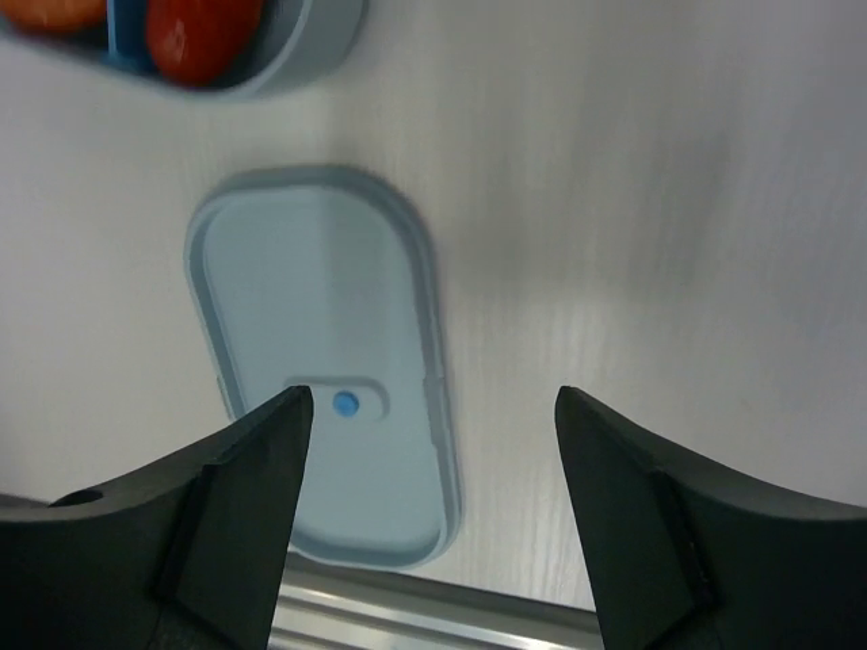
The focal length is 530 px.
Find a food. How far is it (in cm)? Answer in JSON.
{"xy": [197, 37], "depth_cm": 14.7}
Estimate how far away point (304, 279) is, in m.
0.21
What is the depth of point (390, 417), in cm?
22.7
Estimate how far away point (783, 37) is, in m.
0.14
